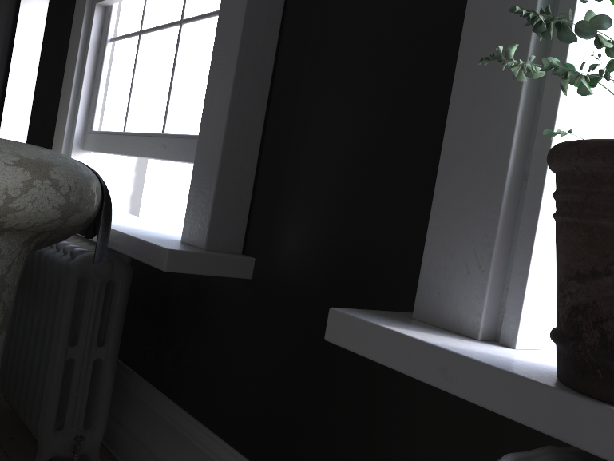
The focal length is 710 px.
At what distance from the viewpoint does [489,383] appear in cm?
107

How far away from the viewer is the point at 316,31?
209 cm

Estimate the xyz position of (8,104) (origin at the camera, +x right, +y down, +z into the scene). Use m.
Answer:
(-2.25, -0.95, 5.37)

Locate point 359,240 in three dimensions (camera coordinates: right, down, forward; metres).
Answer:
(0.14, 0.03, 1.82)

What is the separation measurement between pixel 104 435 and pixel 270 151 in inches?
57.8

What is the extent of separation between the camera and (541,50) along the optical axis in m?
1.30

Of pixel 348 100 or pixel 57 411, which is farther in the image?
pixel 57 411

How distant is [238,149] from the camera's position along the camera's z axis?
2.22 meters

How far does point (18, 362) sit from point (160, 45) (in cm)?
141

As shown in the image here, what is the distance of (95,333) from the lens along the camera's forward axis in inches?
101

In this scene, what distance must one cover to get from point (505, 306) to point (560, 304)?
0.28m

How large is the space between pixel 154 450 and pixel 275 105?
132 centimetres

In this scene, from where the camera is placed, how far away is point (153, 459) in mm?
2551

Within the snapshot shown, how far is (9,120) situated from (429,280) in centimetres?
478

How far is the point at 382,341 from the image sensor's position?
127 centimetres

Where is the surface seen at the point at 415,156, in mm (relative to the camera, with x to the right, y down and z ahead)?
(260, -176, 1688)

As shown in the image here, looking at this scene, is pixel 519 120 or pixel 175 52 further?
pixel 175 52

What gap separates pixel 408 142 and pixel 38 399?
5.55ft

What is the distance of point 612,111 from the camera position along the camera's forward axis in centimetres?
149

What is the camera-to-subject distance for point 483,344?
49.5 inches

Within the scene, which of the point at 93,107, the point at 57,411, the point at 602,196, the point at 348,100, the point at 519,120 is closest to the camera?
the point at 602,196

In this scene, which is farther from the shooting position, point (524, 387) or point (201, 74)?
point (201, 74)

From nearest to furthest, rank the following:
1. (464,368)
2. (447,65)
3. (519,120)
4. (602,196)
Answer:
(602,196)
(464,368)
(519,120)
(447,65)
